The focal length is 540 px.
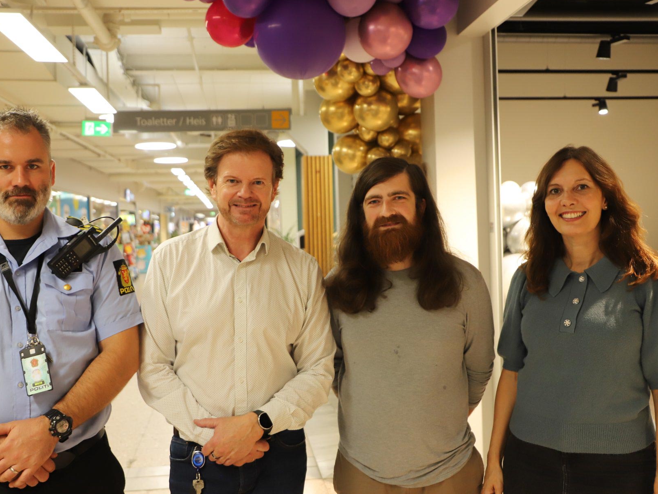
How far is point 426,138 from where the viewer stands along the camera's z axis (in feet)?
11.4

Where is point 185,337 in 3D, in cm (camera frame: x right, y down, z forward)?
(-45, 28, 168)

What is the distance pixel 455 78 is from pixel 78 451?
2.72 m

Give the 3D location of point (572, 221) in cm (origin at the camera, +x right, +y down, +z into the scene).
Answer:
(74, -8, 167)

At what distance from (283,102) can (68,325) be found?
9.60m

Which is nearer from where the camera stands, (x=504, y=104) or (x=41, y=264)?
(x=41, y=264)

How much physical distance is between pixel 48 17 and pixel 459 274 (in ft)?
17.1

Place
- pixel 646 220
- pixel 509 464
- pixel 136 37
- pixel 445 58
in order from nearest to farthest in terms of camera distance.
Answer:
pixel 509 464, pixel 445 58, pixel 136 37, pixel 646 220

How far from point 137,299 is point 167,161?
981 centimetres

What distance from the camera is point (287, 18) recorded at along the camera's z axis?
2.59 metres

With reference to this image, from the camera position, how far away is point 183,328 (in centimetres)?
168

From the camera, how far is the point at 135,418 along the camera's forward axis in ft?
16.0

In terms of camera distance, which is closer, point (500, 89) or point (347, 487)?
point (347, 487)

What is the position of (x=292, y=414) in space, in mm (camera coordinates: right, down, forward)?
(-111, 506, 1638)

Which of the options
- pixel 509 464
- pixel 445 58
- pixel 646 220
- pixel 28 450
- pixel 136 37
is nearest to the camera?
pixel 28 450

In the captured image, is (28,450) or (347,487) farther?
(347,487)

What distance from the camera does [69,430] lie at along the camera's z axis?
1.52 metres

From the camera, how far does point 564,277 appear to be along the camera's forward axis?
171 centimetres

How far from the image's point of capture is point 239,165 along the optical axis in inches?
67.3

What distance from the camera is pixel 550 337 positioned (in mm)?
1678

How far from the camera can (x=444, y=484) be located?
1.68 metres

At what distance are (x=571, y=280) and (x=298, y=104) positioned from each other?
807 cm

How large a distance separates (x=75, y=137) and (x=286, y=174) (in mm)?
4038
